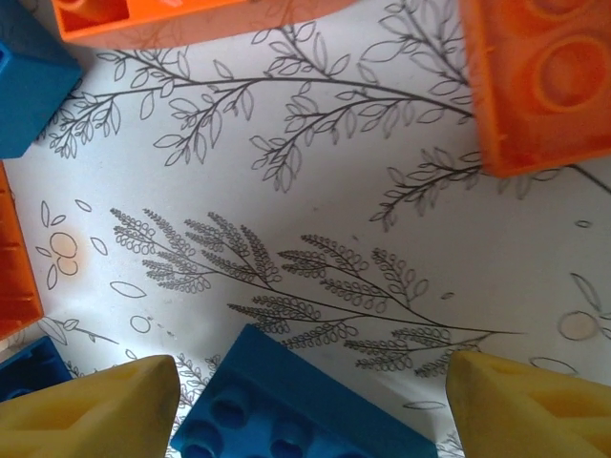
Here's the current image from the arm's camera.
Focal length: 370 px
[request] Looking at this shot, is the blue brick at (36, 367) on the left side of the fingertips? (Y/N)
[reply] Y
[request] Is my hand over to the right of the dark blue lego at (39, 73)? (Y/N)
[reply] Y
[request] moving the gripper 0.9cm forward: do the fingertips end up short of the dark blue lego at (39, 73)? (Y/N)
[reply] Y
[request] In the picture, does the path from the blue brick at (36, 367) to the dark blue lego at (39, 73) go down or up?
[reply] up
